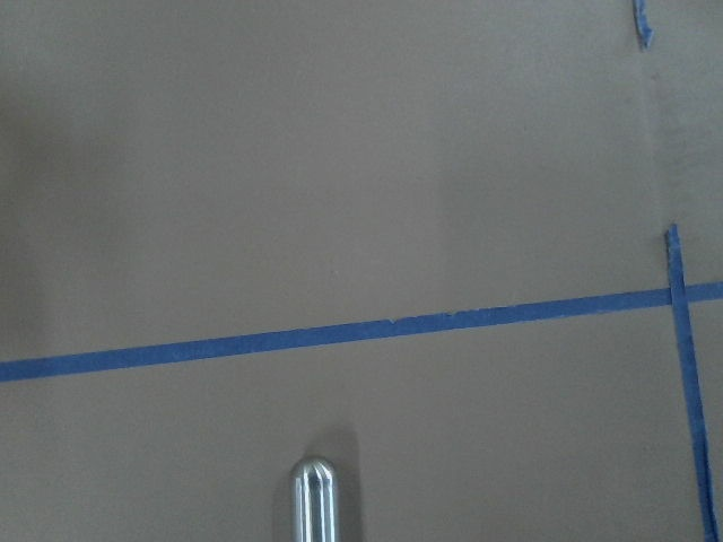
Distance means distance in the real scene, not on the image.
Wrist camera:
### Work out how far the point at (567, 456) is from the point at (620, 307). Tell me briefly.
Around 8.8 centimeters.

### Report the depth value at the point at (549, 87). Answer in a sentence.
The depth is 30.1 centimeters.

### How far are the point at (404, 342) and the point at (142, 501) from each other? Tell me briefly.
~15.7 centimeters

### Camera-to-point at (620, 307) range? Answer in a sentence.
That's 29.6 centimeters.

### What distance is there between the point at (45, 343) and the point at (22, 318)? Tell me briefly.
Straight line: 1.7 centimeters.

